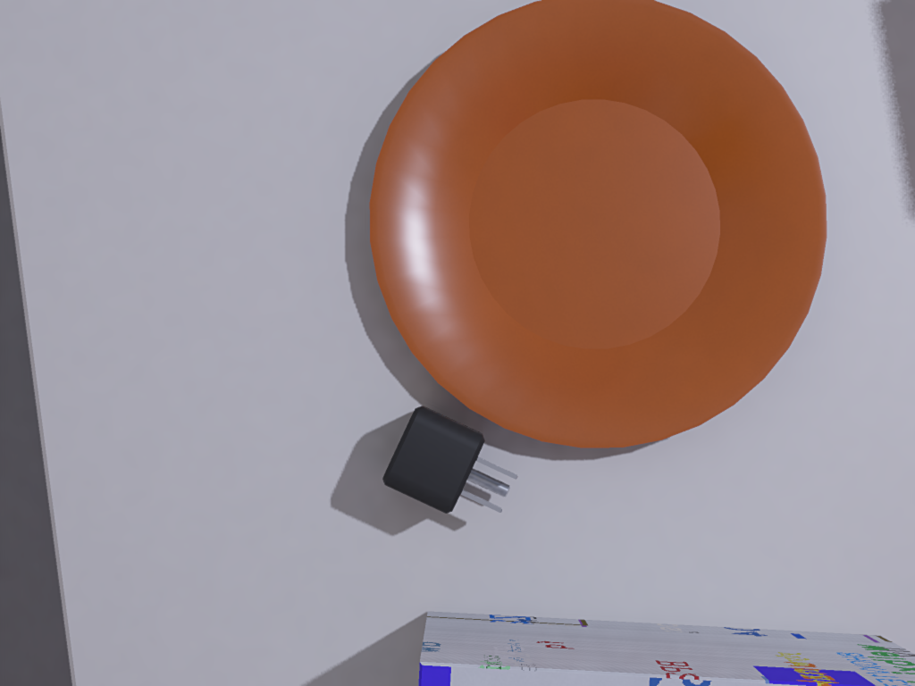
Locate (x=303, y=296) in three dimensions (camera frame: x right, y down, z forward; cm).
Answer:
(-5.7, -1.7, 48.3)

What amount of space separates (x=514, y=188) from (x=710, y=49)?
8.6 centimetres

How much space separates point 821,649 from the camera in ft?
1.441

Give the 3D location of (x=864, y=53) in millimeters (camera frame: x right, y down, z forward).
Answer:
(151, -108, 487)

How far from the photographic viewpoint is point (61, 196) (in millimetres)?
485

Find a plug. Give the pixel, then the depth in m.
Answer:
(440, 463), 0.444 m

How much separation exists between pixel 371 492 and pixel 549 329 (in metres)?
0.088

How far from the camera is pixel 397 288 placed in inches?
18.41

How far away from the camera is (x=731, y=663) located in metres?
0.407

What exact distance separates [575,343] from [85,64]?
0.685 ft

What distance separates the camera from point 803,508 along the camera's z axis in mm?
479

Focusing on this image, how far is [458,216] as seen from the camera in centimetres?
47.9

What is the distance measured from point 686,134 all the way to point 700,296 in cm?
6.0

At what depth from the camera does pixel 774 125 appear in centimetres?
47.1

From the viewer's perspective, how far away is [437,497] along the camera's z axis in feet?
1.456
